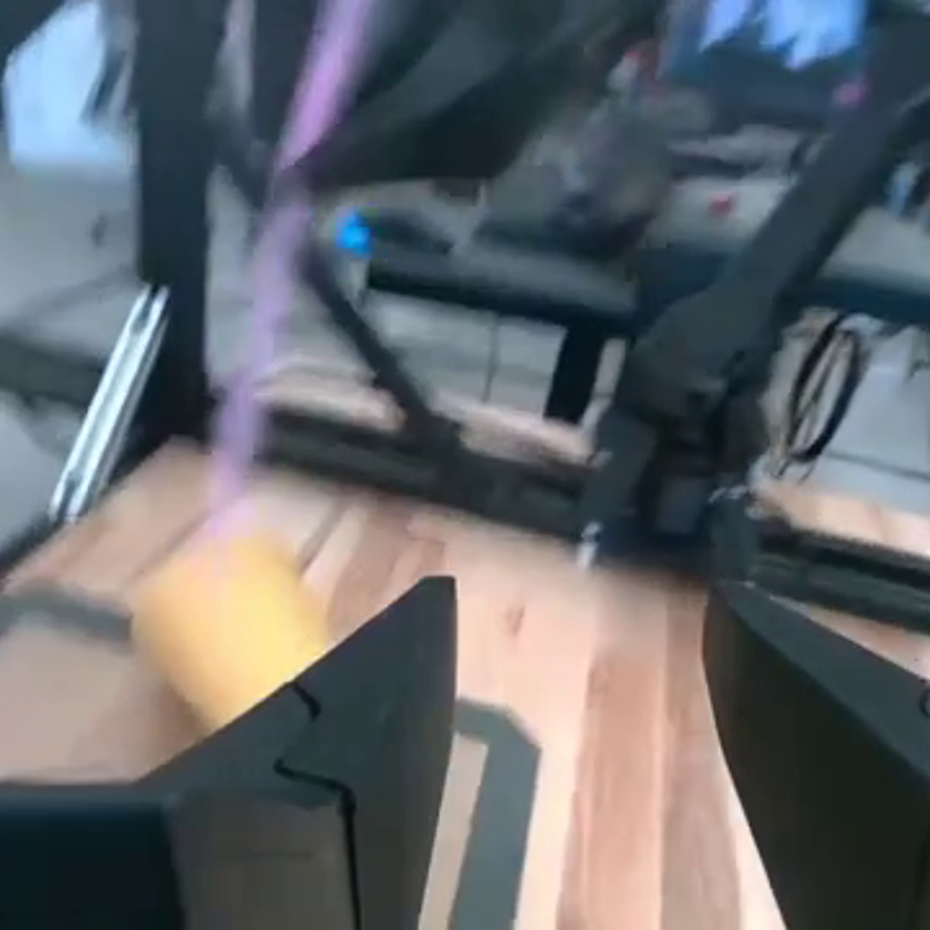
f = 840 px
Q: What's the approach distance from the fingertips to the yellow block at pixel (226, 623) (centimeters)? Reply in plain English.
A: Along the gripper's pointing direction, the yellow block at pixel (226, 623) lies ahead of the fingertips by 21.7 cm.
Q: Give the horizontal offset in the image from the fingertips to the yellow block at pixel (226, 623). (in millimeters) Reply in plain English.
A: Compared with the fingertips, the yellow block at pixel (226, 623) sits off to the side by 130 mm to the left.
